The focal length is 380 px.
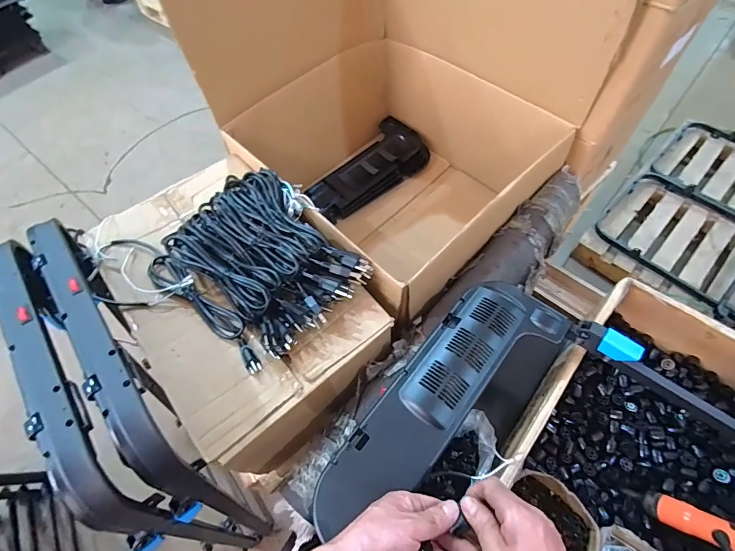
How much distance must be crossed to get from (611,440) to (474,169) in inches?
28.04

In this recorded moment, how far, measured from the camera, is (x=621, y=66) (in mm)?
676

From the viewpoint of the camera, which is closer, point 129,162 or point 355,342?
point 355,342

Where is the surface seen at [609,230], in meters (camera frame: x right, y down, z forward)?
(1.064, -0.199, 1.680)

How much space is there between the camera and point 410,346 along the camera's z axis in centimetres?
66.3

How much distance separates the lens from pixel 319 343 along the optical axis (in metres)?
0.635

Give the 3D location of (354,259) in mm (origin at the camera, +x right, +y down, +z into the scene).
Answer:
(-21, -26, 628)

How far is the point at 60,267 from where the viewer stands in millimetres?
553

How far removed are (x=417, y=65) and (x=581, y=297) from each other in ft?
2.356

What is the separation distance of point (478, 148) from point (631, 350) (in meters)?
0.648

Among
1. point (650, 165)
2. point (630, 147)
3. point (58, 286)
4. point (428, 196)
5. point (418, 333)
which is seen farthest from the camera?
point (630, 147)

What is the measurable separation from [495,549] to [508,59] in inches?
34.58

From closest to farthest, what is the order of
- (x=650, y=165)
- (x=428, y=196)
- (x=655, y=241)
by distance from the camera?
(x=428, y=196)
(x=655, y=241)
(x=650, y=165)

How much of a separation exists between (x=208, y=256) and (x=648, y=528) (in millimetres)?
858

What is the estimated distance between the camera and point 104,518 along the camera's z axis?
0.460 m

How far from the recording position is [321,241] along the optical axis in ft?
2.126

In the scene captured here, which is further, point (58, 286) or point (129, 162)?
point (129, 162)

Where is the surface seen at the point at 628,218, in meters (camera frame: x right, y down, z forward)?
(1.185, -0.257, 1.736)

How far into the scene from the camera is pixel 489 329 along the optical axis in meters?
0.618

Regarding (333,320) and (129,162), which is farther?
(129,162)

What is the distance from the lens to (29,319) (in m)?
0.506

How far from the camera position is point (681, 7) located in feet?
1.960

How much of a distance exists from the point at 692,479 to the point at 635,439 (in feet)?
0.300
